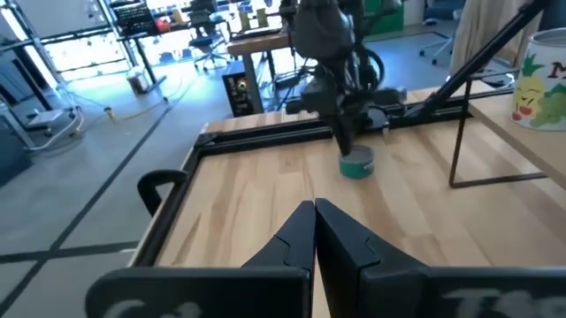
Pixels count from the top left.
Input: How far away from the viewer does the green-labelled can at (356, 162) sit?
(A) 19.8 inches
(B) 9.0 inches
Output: A
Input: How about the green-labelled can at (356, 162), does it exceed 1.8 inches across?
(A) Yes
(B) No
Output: A
